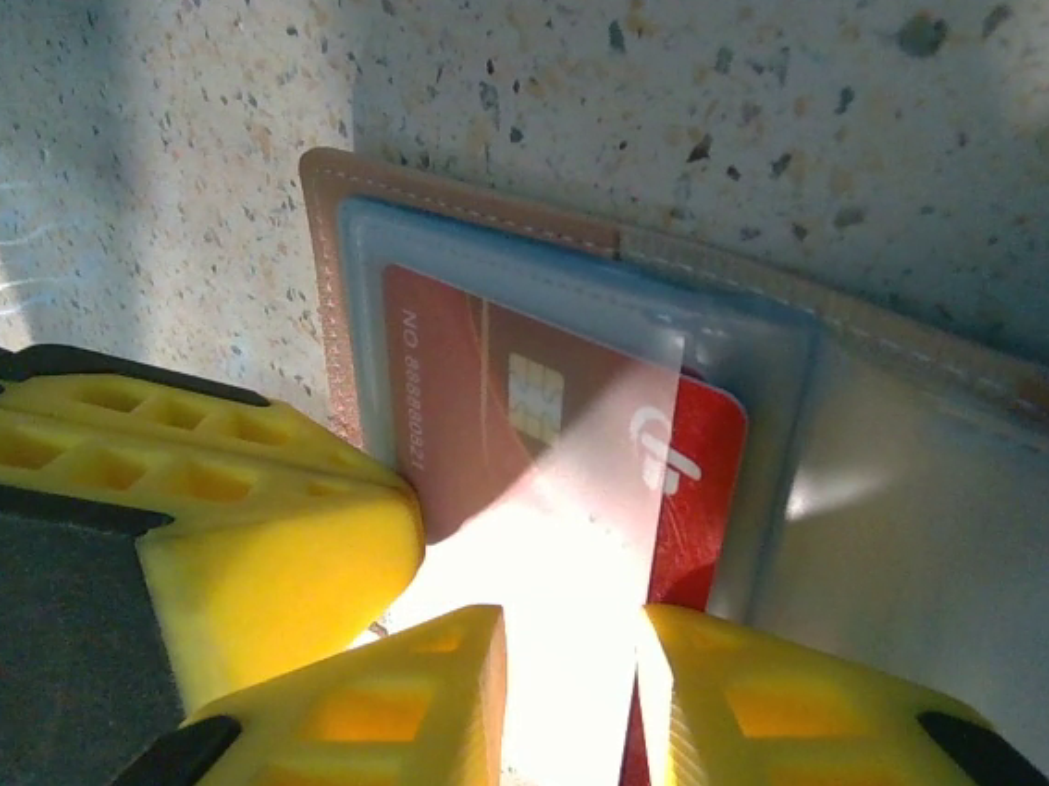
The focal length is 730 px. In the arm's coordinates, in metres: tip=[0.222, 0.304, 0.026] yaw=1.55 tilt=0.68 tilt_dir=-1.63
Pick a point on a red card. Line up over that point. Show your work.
Red card: pixel (505, 420)
Going straight down, the gripper lands at: (605, 611)
Offset right in the picture ≈ -0.016 m
Offset up in the picture ≈ 0.024 m
Picture right, in the arm's axes = (cos(yaw), sin(yaw)) = (cos(1.55), sin(1.55)) = (0.021, 1.000)
Picture up, in the arm's axes = (-sin(yaw), cos(yaw)) = (-1.000, 0.021)
Move = offset right × picture right + offset up × picture up = -0.016 × (0.021, 1.000) + 0.024 × (-1.000, 0.021) = (-0.024, -0.015) m
New position = tip + move = (0.222, 0.304) + (-0.024, -0.015) = (0.198, 0.289) m
Distance to move = √((-0.024)² + (-0.015)²) = 0.028 m
Lined up before moving (within 0.02 m)? 0.028 ≥ 0.02, so no
